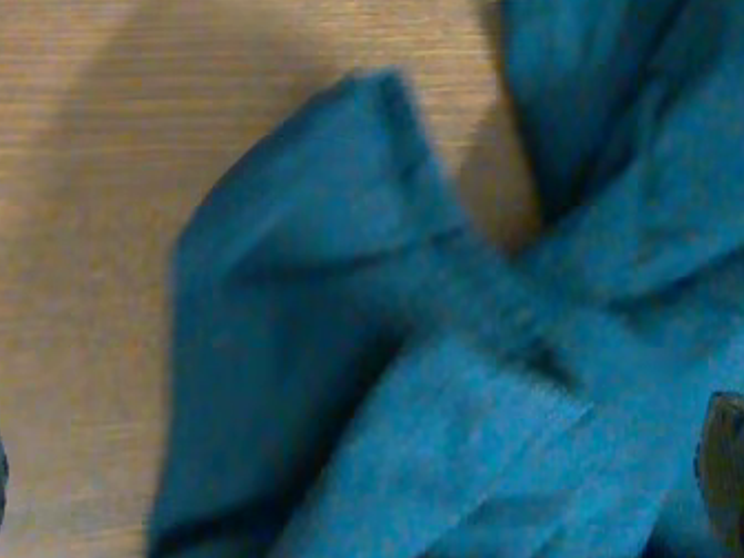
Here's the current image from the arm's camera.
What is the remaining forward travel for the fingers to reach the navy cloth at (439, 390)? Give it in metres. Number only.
0.135

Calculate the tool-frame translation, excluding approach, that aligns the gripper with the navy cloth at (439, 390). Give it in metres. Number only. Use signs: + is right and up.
[0.031, -0.115]

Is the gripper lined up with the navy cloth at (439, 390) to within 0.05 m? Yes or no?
no

